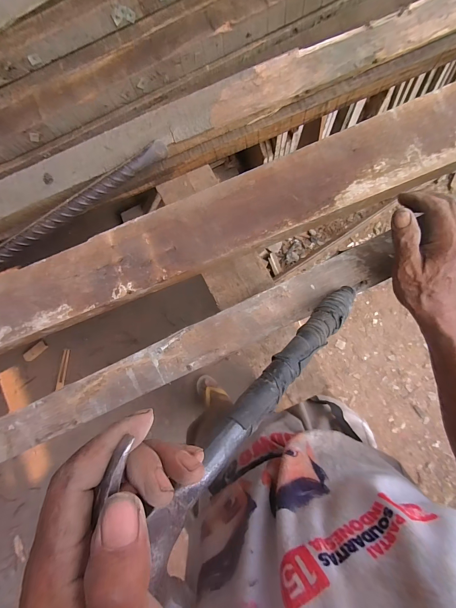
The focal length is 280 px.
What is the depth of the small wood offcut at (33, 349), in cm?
129.5
